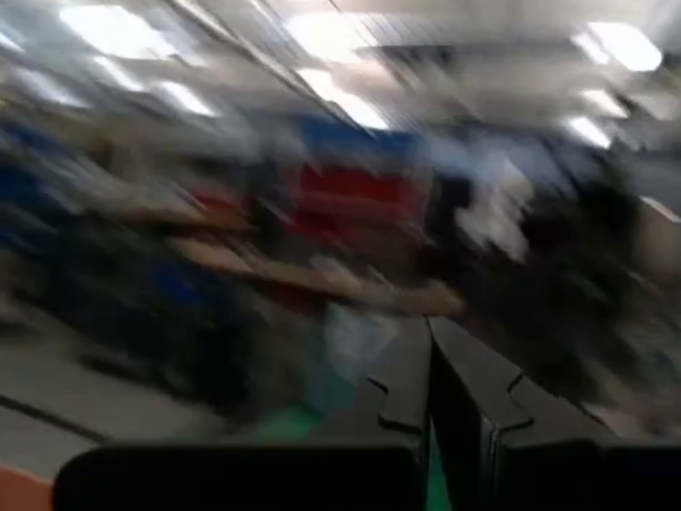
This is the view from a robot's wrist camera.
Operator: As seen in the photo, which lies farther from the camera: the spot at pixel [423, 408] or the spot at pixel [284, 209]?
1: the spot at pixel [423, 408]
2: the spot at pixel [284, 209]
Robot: 2
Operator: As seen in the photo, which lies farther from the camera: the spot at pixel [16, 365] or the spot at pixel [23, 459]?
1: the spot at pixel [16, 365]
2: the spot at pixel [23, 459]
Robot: 1
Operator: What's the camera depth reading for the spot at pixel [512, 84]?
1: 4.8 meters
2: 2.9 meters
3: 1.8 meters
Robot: 2
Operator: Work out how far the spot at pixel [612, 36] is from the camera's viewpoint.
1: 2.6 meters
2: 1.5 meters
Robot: 1
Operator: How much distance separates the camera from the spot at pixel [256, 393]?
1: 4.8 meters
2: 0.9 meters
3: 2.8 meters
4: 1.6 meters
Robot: 3
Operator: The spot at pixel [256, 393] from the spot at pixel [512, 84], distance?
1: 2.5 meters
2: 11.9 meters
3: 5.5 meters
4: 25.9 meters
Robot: 1
